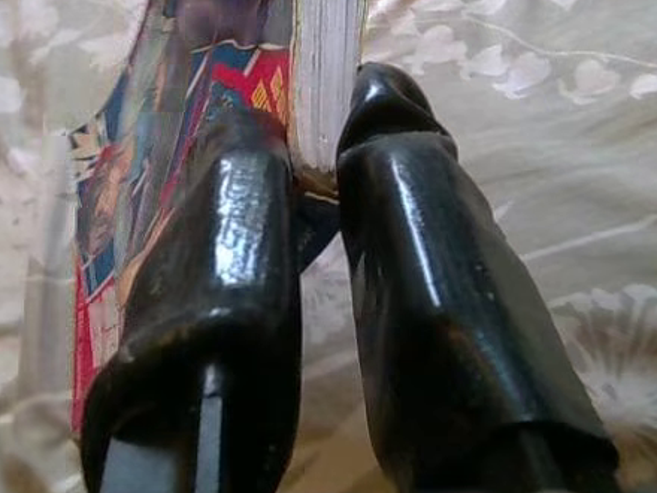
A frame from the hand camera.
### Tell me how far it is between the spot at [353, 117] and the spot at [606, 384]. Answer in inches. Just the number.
7.3

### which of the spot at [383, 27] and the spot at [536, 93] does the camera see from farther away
spot at [383, 27]

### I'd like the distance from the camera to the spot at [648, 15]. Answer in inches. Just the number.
11.1

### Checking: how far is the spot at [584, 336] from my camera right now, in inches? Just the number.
8.8

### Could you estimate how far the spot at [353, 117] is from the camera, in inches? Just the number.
3.0

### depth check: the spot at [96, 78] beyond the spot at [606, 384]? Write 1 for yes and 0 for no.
1

